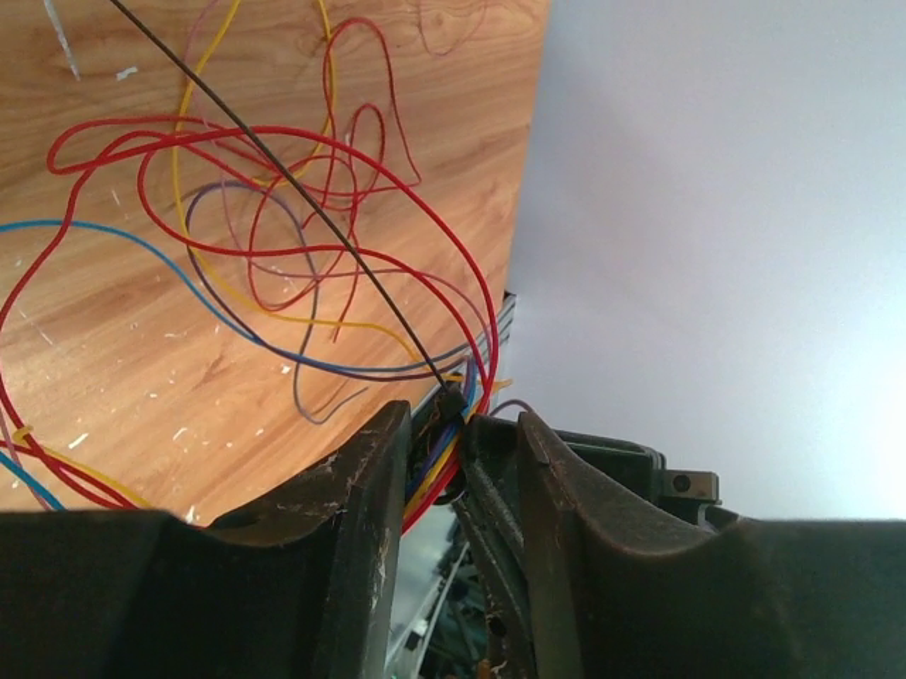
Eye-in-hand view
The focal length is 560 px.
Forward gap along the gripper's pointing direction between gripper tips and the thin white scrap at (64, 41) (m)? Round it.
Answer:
0.11 metres.
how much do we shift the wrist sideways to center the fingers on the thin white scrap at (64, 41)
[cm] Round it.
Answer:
14 centimetres left.
